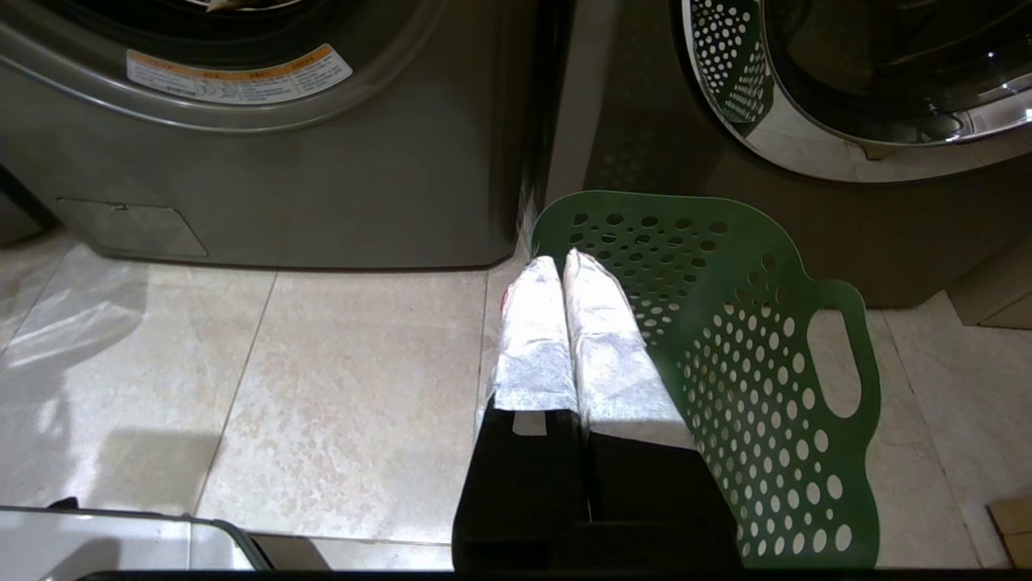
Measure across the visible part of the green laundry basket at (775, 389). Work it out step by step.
Actual size ≈ 36.2 cm
Endpoints: (646, 194), (878, 544)
Size in pixels = √((878 − 646)² + (544 − 194)²) = 420 px
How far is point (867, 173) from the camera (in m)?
0.571
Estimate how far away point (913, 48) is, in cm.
48.5
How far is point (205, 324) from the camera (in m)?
0.763
